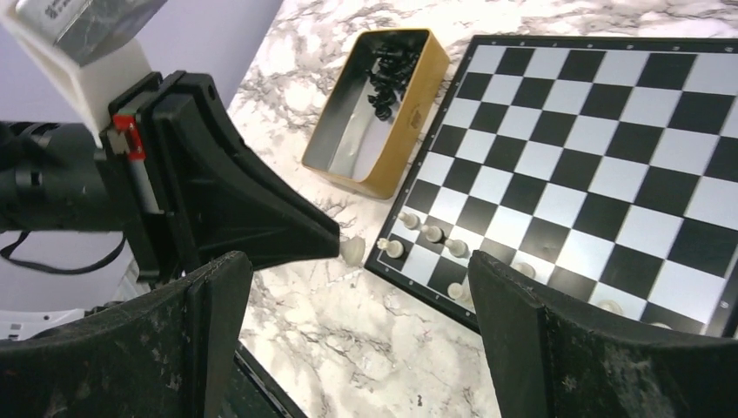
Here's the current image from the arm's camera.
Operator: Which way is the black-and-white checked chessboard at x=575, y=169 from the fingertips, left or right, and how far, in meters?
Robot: Just about 0.175 meters to the right.
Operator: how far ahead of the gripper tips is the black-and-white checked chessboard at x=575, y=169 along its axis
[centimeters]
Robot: Approx. 14.5 centimeters.
